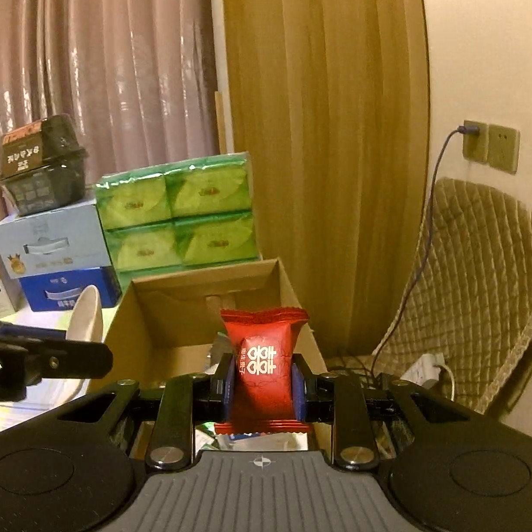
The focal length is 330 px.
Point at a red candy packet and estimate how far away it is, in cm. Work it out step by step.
Pixel: (263, 339)
Edges: (261, 311), (261, 432)
Size in the image = 432 − 311 = 121 px
True size ≈ 5.3 cm
Depth = focal length × true size / size in the image = 330 × 5.3 / 121 = 14.5 cm
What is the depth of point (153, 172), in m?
0.484
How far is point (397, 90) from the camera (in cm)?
63.6
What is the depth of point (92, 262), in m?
0.556
